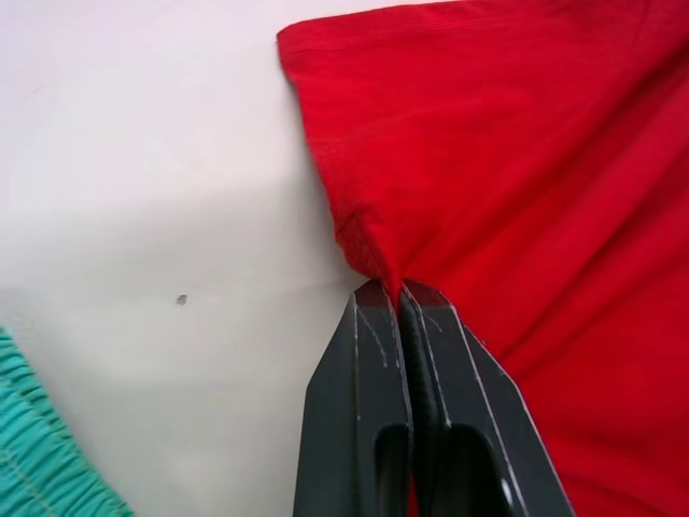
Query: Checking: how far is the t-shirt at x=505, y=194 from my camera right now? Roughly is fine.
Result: From where the picture was taken, the t-shirt at x=505, y=194 is about 11 centimeters away.
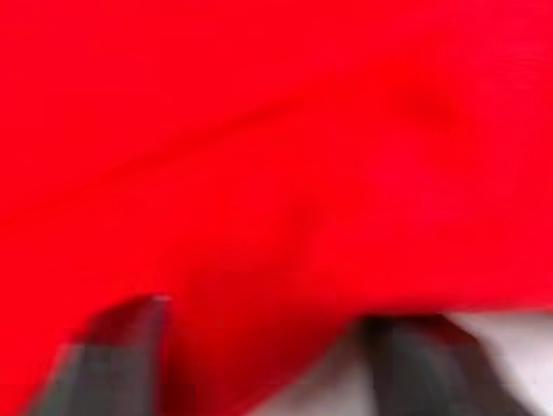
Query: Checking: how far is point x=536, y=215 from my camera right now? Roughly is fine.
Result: From where the picture was taken, point x=536, y=215 is about 9 centimeters away.
